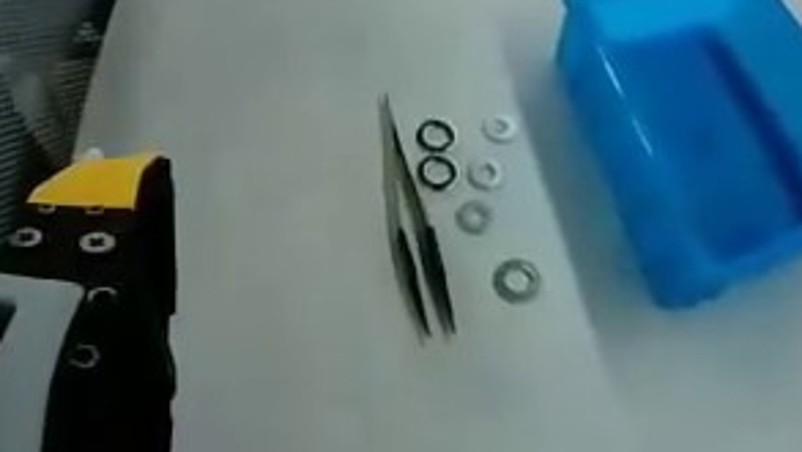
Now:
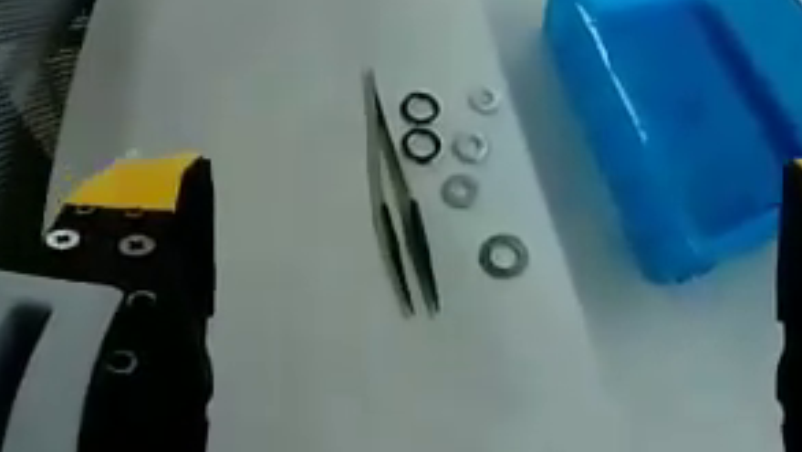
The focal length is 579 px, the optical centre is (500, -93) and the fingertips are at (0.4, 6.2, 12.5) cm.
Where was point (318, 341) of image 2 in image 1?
[333, 360]
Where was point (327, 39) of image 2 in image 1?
[338, 66]
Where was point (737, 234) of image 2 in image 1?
[748, 259]
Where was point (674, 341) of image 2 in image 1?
[683, 362]
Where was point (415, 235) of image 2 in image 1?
[431, 259]
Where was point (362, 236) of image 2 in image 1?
[378, 260]
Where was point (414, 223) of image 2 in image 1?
[430, 247]
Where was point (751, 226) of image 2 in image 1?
[761, 251]
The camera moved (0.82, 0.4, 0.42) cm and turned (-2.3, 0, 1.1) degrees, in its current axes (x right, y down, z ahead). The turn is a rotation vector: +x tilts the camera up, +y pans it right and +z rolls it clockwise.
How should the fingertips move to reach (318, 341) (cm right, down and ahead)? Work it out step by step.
Same point in image 1: (333, 360)
Lens distortion: too large to triangulate
Depth: about 15.8 cm
Right of the camera: about -6.6 cm
Down from the camera: about 15.6 cm
Offset = (right, down, depth) - fingertips = (-6.6, 15.6, 15.8) - (0.4, 6.2, 12.5) = (-7.0, 9.4, 3.3) cm
Between the fingers? no
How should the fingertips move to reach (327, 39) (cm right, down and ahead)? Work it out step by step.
Same point in image 1: (338, 66)
Lens distortion: too large to triangulate
Depth: about 27.7 cm
Right of the camera: about -8.7 cm
Down from the camera: about 6.7 cm
Offset = (right, down, depth) - fingertips = (-8.7, 6.7, 27.7) - (0.4, 6.2, 12.5) = (-9.1, 0.5, 15.2) cm
Between the fingers? no
